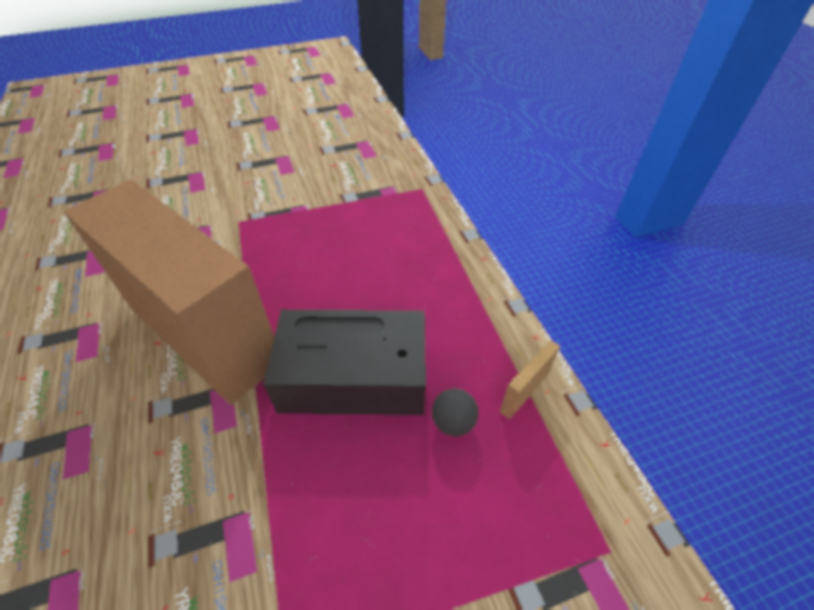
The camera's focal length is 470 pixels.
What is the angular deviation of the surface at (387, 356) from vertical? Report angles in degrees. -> 90 degrees.
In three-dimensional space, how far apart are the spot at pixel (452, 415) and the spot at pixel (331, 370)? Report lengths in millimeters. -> 150 mm.
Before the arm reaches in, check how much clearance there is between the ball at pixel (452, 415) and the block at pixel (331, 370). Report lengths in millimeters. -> 9 mm.
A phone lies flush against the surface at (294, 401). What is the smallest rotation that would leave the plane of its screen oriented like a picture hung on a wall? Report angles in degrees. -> 0 degrees.
